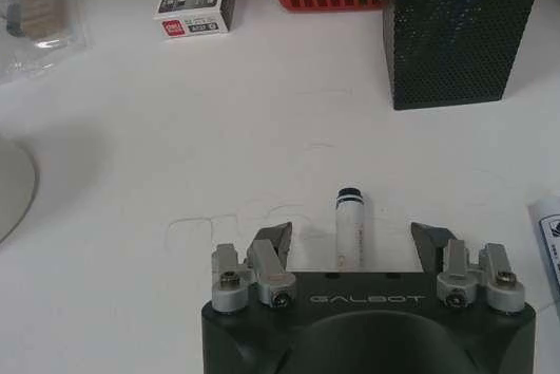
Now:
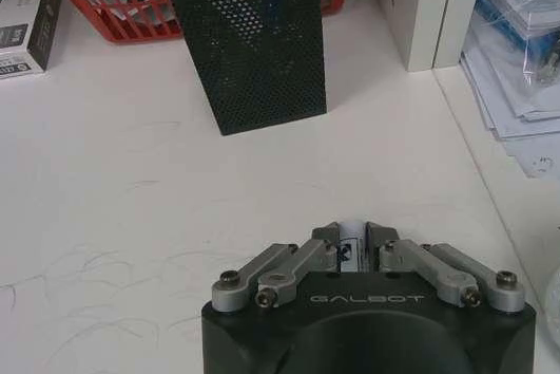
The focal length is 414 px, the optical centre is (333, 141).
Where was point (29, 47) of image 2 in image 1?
[221, 8]
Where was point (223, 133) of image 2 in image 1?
[395, 108]
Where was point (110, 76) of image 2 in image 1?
[286, 41]
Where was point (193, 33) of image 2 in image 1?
[403, 7]
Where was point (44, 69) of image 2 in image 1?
[229, 29]
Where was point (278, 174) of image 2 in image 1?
[450, 155]
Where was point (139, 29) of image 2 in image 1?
out of view
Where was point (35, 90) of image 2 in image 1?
[221, 48]
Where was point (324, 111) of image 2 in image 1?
[500, 97]
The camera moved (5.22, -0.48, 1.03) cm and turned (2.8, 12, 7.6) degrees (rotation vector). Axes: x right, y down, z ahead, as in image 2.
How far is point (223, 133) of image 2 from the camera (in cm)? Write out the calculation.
Same point in image 1: (395, 108)
Lens distortion: small
Corrected for the turn = (395, 108) rotated by (-2.8, -12, -7.6) degrees = (304, 126)
Parallax in x = 304 - 223 = 81 px
Pixels from centre = 304 - 333 = -29 px
Depth = (focal length * move right - pixels from centre * move ahead) / parallax = (414 * 5.22 - (-29) * 1.03) / 81 = (2161.08 - (-29.87)) / 81 = 2190.95 / 81 = 27.0 cm
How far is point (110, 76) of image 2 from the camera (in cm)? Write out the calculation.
Same point in image 1: (286, 41)
Lens distortion: small
Corrected for the turn = (286, 41) rotated by (-2.8, -12, -7.6) degrees = (184, 71)
Parallax in x = 184 - 110 = 74 px
Pixels from centre = 184 - 333 = -149 px
Depth = (focal length * move right - pixels from centre * move ahead) / parallax = (414 * 5.22 - (-149) * 1.03) / 74 = (2161.08 - (-153.47)) / 74 = 2314.55 / 74 = 31.3 cm
